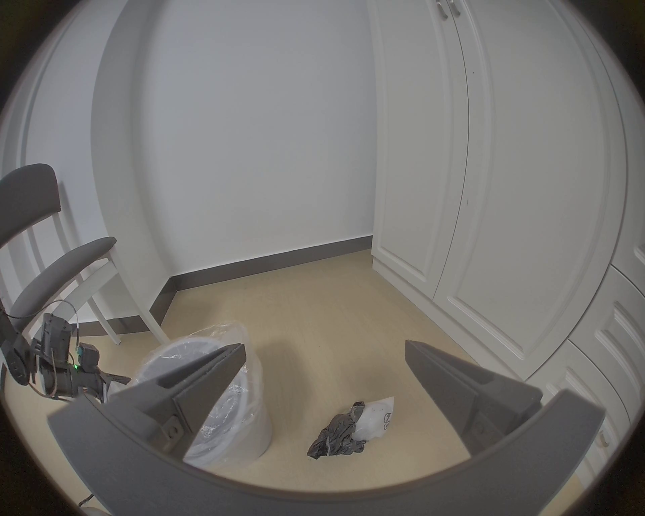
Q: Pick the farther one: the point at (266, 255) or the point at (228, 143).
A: The point at (266, 255).
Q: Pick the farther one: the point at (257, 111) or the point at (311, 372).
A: The point at (257, 111).
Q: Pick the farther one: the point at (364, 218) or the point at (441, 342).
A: The point at (364, 218).
